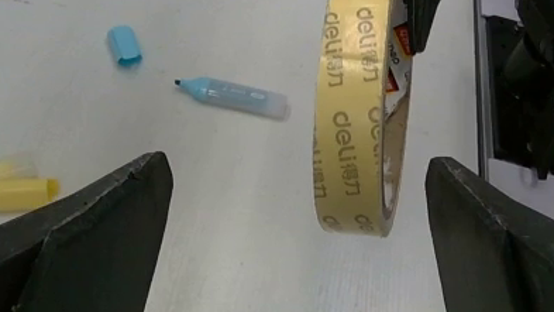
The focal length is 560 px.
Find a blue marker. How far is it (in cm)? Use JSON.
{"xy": [210, 92], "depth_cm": 50.6}
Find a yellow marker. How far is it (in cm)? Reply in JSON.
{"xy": [26, 192], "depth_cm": 40.7}
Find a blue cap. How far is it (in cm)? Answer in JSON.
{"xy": [123, 43], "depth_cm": 51.3}
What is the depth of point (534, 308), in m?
0.08
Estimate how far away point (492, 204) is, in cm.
10.4
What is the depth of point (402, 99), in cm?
21.7
